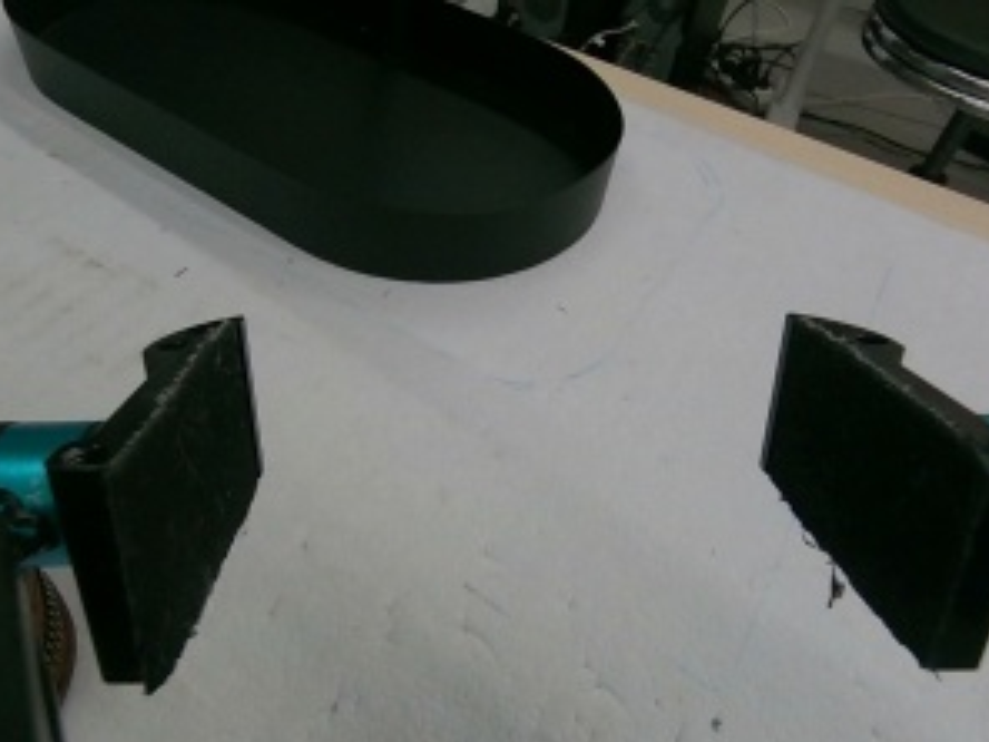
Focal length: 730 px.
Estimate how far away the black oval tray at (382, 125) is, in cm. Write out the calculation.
Actual size ≈ 20.0 cm
Opposite edges: (121, 140), (616, 140)
Size in the image = 616 − 121 = 495 px
Depth = focal length × actual size / size in the image = 730 × 20.0 / 495 = 29.5 cm
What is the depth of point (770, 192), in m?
0.318
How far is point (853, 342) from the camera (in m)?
0.095
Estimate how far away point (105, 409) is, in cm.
20.9
